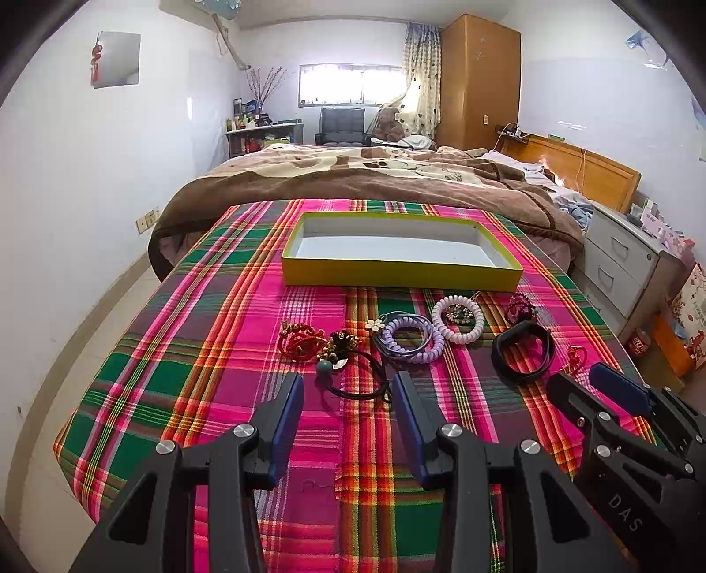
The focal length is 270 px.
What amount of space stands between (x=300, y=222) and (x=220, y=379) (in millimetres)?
248

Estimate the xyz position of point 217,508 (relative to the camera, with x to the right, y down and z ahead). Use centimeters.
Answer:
(-3.1, 4.6, 4.4)

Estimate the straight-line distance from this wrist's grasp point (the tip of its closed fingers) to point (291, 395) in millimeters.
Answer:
39

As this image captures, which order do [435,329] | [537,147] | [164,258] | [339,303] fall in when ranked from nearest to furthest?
1. [435,329]
2. [339,303]
3. [164,258]
4. [537,147]

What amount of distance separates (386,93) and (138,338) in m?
3.217

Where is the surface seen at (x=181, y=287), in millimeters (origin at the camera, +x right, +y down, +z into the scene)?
(-204, -26, 284)

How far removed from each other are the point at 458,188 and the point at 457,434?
1059 millimetres

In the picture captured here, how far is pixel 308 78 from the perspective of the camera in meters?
2.151

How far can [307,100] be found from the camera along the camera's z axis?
7.610ft

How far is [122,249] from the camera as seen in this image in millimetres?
1106

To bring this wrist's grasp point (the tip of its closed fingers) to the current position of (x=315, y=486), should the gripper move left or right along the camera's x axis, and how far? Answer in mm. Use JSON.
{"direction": "left", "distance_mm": 20}

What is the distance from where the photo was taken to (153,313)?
0.801 feet

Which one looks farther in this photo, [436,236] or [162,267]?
[162,267]

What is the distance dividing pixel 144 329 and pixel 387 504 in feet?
0.891

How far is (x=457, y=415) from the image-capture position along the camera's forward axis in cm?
17.2

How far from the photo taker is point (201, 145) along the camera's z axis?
1736 mm

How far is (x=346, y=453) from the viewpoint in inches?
5.96

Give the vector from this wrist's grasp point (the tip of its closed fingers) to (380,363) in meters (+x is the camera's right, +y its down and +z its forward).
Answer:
(0.024, 0.009, 0.080)

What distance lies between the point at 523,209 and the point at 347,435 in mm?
1031

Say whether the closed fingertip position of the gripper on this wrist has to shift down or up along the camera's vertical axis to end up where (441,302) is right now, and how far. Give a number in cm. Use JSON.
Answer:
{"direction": "up", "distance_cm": 4.0}

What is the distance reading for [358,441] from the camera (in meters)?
0.158

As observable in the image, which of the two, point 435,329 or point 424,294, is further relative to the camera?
point 424,294

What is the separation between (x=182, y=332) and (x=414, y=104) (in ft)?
10.220

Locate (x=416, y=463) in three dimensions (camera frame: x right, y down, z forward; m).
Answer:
(0.021, 0.048, 0.073)

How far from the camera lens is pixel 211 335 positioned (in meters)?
0.228

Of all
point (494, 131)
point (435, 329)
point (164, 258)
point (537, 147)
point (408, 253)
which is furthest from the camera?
point (494, 131)

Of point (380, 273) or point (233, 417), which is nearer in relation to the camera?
point (233, 417)
